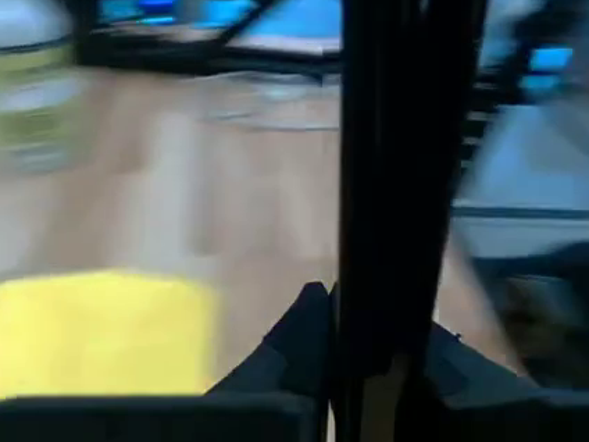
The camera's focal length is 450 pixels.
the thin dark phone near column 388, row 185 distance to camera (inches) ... 2.3
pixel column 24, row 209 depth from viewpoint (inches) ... 15.0
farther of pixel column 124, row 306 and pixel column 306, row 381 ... pixel column 124, row 306
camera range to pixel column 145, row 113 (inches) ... 21.9
